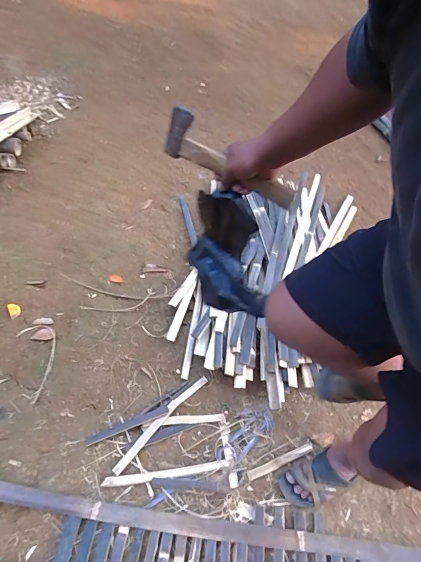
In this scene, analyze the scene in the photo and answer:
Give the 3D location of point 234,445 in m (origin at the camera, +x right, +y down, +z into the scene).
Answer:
(0.070, 0.479, 1.065)

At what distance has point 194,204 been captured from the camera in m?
1.684

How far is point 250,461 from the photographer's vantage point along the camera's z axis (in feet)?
3.446

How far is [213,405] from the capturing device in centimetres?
114.5

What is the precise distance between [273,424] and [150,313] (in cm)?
55.9

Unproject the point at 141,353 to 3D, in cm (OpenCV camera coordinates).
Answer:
(-23.1, 24.1, 122.5)

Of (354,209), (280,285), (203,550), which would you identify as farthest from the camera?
(354,209)

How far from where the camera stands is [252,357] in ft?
3.864

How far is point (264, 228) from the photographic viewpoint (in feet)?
5.042

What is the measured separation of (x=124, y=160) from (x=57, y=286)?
34.72 inches

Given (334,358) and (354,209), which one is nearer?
(334,358)

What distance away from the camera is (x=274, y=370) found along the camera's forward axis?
3.751ft

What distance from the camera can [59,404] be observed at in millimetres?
1112

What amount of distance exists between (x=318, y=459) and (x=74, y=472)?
0.675 m

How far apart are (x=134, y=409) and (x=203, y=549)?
403 mm

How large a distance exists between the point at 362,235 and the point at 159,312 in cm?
88.9

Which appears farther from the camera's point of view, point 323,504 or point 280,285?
point 323,504

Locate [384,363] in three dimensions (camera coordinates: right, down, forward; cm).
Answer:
(30.3, 14.3, 63.7)

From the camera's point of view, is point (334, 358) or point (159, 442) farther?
point (159, 442)

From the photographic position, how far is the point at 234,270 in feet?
2.521

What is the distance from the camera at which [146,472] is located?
3.326ft

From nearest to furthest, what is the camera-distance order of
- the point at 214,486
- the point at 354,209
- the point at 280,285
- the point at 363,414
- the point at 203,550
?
1. the point at 280,285
2. the point at 203,550
3. the point at 214,486
4. the point at 363,414
5. the point at 354,209

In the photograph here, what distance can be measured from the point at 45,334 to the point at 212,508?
771mm
